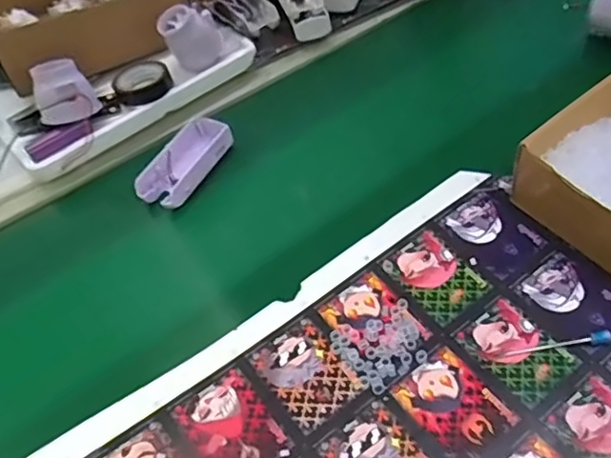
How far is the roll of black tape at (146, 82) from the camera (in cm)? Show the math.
Opposite edges: (114, 96), (170, 74)
Physical size ~ 6.6 cm
Apparent size = sqrt((170 - 114)**2 + (96 - 74)**2) = 60 px
Focal length ~ 590 px
Distance = focal length * physical size / apparent size = 590 * 6.6 / 60 = 64.9 cm
